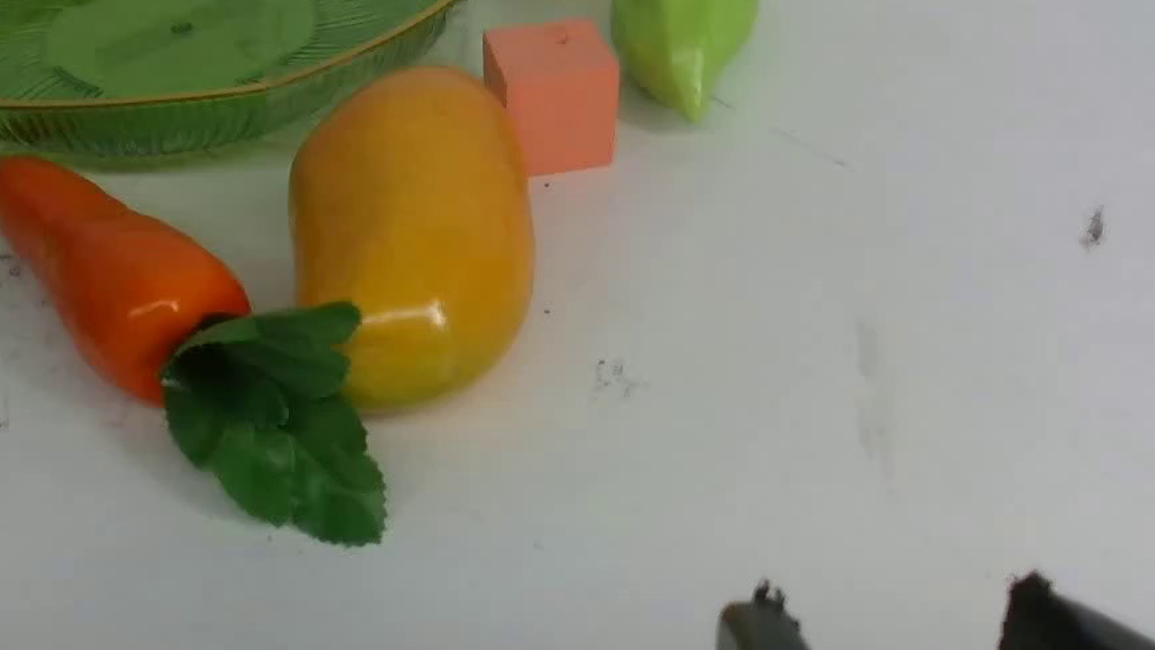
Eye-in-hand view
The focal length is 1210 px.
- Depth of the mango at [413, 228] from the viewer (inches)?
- Close to 11.4in.
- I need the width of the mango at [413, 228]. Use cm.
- The mango at [413, 228]: about 6.2cm.
